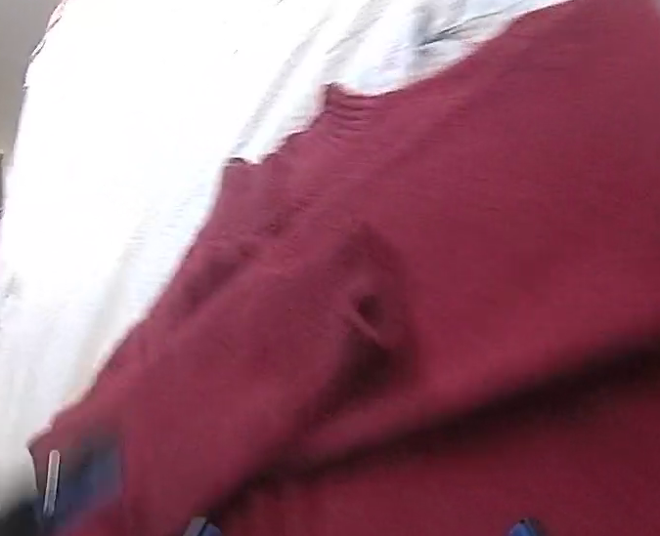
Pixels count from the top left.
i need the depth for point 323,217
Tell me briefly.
It's roughly 32.0 cm from the lens.
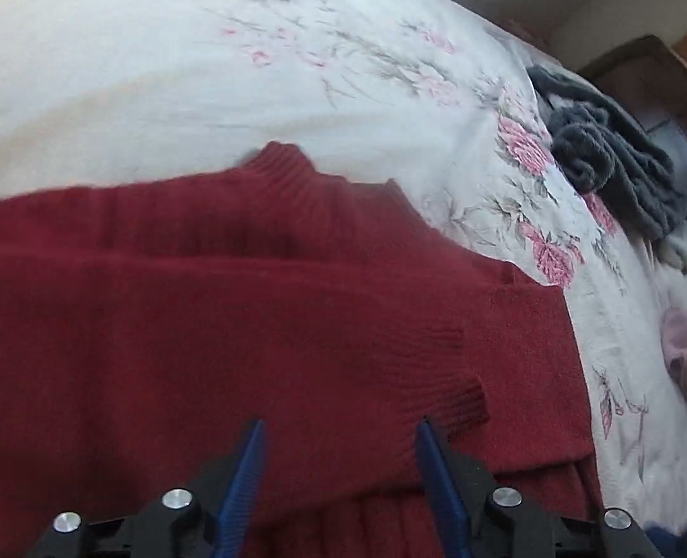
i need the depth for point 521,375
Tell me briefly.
It's roughly 27.3 cm from the lens.
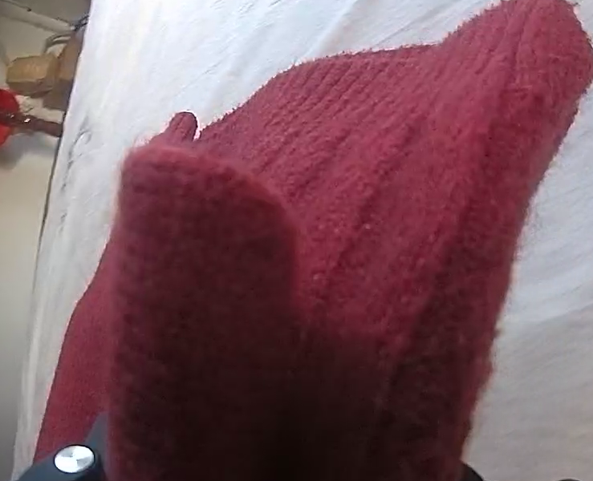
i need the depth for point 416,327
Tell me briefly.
It's roughly 6.1 cm from the lens.
